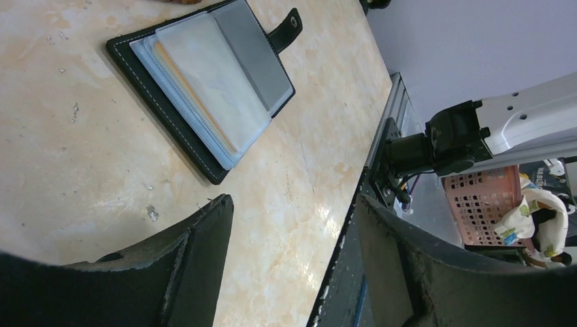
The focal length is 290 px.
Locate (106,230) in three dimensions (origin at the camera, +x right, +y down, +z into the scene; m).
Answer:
(-0.094, 0.034, 0.146)

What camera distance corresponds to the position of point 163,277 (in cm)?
7.1

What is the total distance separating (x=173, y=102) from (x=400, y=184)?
40.6 cm

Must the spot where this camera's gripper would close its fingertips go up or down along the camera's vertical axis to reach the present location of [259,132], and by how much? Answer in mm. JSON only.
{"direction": "up", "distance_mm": 44}

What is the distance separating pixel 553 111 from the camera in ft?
1.11

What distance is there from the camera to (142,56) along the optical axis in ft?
0.56

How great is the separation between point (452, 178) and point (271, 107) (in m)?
0.76

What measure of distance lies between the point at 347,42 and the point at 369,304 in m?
0.39

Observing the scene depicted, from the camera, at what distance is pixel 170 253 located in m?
0.08

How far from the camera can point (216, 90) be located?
207 mm

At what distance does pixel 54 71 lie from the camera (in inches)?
5.60

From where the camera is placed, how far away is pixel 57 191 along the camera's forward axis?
13.3 cm

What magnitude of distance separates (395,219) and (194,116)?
0.462 ft

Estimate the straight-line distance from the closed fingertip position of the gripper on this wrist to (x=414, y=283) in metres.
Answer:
0.08

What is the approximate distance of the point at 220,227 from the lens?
125 millimetres

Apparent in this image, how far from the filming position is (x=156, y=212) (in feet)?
0.55

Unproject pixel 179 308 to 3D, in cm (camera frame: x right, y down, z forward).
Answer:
(-3.2, 4.0, 8.1)

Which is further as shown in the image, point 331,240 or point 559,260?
point 559,260

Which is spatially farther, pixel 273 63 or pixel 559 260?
pixel 559 260

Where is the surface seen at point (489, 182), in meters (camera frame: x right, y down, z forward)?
(0.508, 0.048, 0.754)

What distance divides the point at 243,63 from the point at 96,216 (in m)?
0.16

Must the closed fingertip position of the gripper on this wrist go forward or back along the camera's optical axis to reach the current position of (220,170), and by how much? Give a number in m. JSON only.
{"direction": "forward", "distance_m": 0.053}

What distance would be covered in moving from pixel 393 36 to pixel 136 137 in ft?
2.21

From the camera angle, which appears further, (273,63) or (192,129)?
(273,63)

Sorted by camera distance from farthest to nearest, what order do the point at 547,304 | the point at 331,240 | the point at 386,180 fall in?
the point at 386,180
the point at 331,240
the point at 547,304

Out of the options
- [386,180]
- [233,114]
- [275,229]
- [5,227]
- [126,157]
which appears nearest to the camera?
[5,227]

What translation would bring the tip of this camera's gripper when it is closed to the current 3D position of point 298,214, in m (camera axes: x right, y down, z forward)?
(0.005, 0.028, 0.127)
